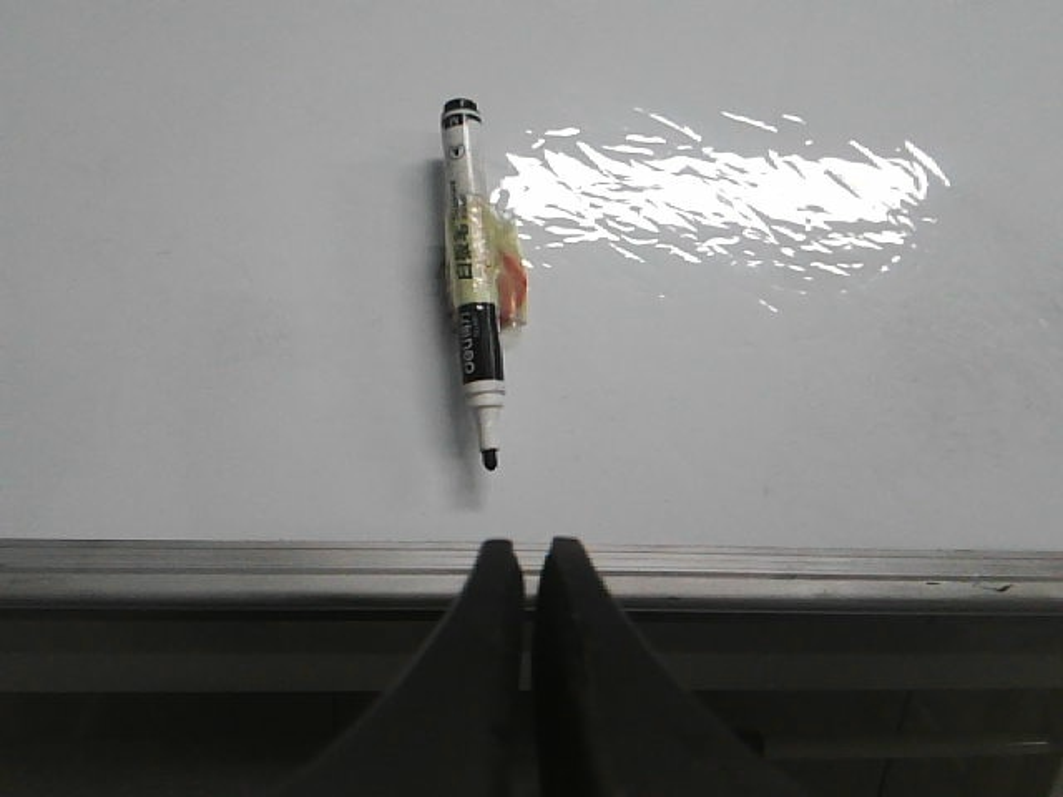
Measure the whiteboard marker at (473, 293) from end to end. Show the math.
True size ≈ 13.4 cm
Opposite edges: (454, 100), (491, 469)
Size in pixels = √((491 − 454)² + (469 − 100)²) = 371 px
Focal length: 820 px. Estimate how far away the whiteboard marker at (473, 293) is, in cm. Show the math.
Distance from the camera = focal length × true size / size in pixels = 820 × 13.4 / 371 = 29.6 cm
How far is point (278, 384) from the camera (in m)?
0.289
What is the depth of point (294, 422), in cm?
28.5
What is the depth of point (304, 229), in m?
0.308
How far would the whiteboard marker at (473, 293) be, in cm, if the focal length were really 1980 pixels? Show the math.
Distance from the camera = focal length × true size / size in pixels = 1980 × 13.4 / 371 = 71.5 cm
